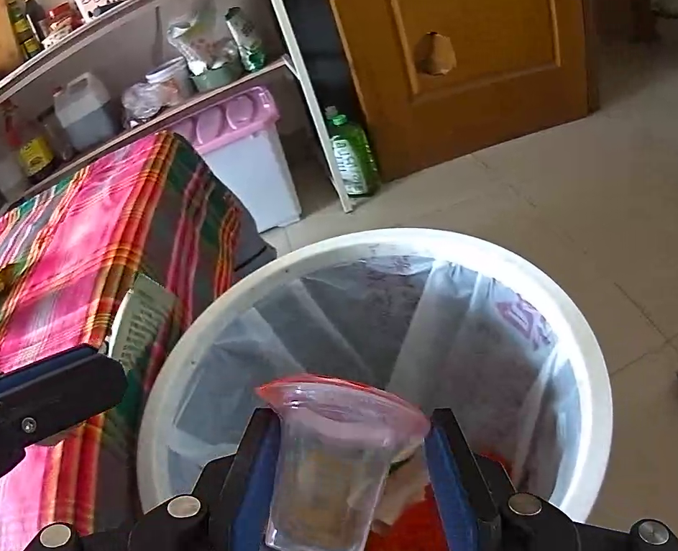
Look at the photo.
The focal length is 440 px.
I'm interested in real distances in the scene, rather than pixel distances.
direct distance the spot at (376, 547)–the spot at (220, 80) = 1194 mm
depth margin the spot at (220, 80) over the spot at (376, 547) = 878 mm
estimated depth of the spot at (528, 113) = 1208 mm
